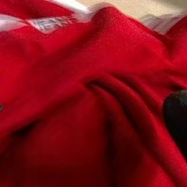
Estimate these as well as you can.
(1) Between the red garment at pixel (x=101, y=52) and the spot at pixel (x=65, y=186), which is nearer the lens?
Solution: The spot at pixel (x=65, y=186).
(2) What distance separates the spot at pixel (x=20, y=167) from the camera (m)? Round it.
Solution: Approximately 0.11 m.
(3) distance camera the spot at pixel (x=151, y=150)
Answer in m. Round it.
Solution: Approximately 0.12 m.
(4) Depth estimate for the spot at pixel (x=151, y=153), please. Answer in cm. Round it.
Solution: Approximately 12 cm.
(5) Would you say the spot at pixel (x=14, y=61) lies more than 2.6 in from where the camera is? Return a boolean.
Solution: True
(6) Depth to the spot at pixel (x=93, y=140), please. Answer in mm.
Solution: Approximately 127 mm.
